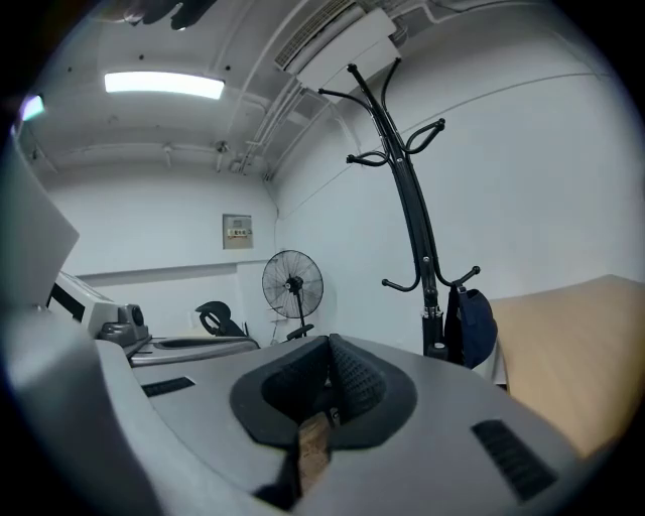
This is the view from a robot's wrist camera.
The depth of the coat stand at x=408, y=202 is 0.37 m.
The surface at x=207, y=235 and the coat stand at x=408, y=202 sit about 2.67 m from each other.
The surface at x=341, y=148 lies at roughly 1.68 m from the camera.
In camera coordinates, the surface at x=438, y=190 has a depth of 1.01 m.
